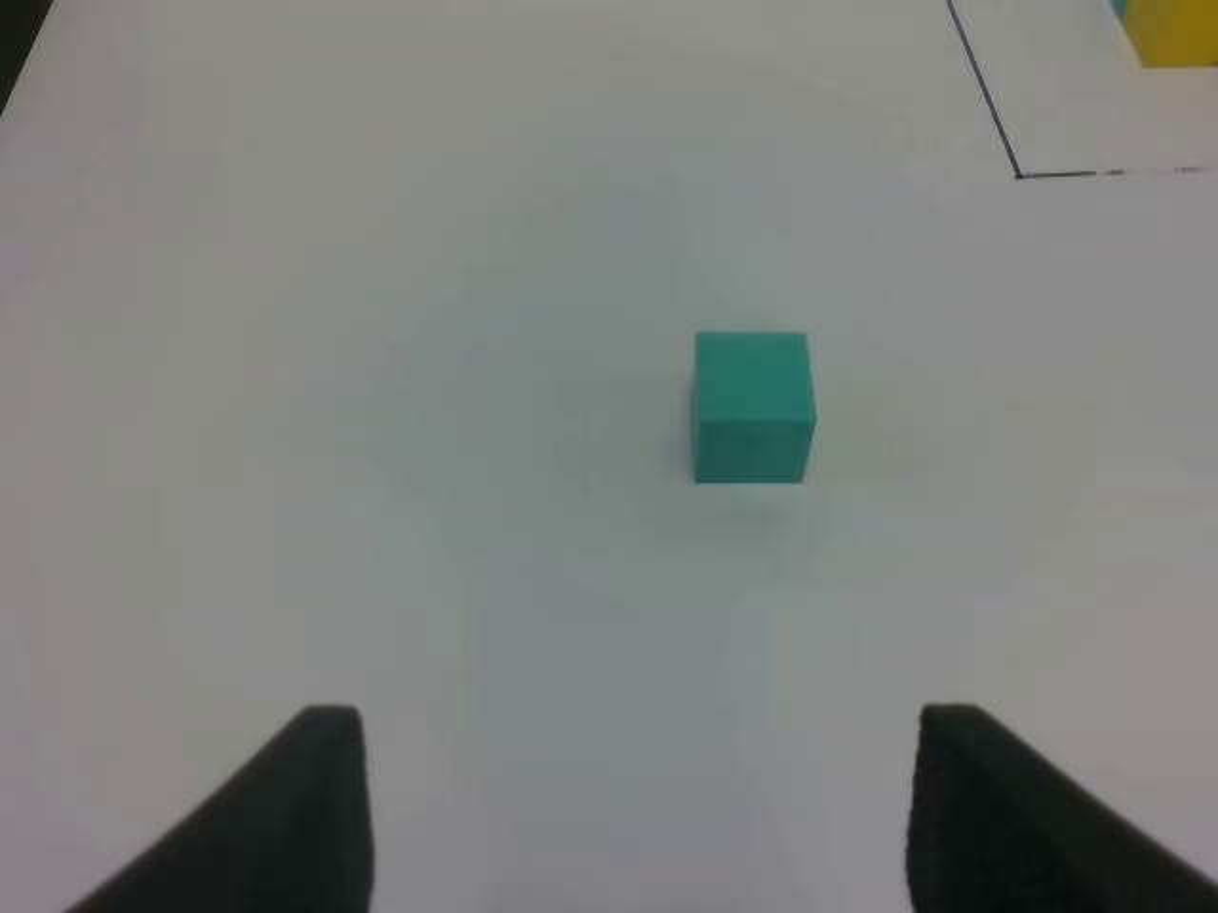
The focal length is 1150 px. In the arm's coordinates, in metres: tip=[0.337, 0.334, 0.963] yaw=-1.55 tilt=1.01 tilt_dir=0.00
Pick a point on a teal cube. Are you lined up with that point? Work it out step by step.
Teal cube: pixel (752, 402)
Spot straight below the gripper: below the image
Gap right in the image ≈ 0.051 m
Gap up in the image ≈ 0.197 m
Image right, in the arm's axes = (cos(yaw), sin(yaw)) = (cos(-1.55), sin(-1.55)) = (0.021, -1.000)
Image up, in the arm's axes = (-sin(yaw), cos(yaw)) = (1.000, 0.021)
Move = gap right × image right + gap up × image up = 0.051 × (0.021, -1.000) + 0.197 × (1.000, 0.021) = (0.198, -0.047) m
New position = tip + move = (0.337, 0.334) + (0.198, -0.047) = (0.535, 0.287) m
Length of the move = √(0.198² + (-0.047)²) = 0.204 m
Lined up (within 0.02 m)? 0.204 ≥ 0.02, so no
